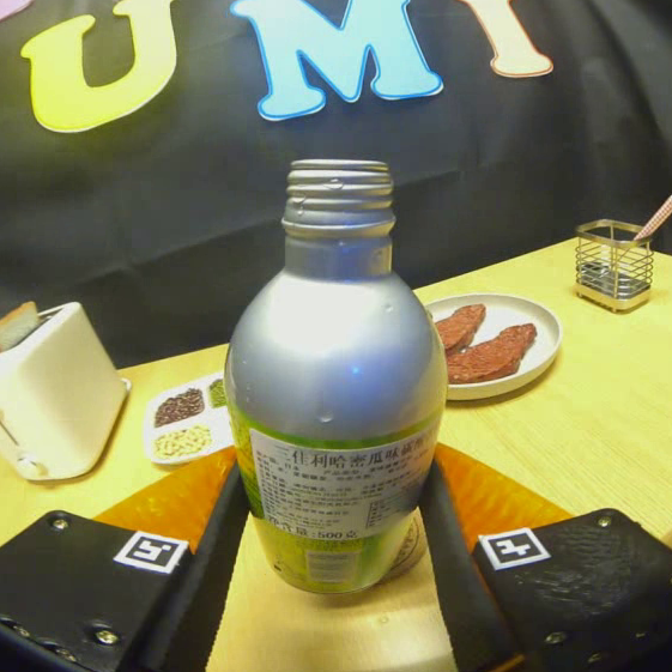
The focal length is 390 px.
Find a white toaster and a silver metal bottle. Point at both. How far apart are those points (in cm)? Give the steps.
White toaster: pixel (42, 409), depth: about 26.4 cm
Silver metal bottle: pixel (337, 373), depth: about 8.5 cm
Gap across the image: about 27.9 cm
Depth gap = 26.4 - 8.5 = 17.9 cm
Distance = sqrt(gap across the image^2 + depth gap^2) = sqrt(27.9^2 + 17.9^2) = 33.1 cm
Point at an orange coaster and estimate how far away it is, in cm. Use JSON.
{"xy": [515, 504], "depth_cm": 8.8}
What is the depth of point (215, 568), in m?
0.072
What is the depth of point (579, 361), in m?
0.329
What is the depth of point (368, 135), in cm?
59.2
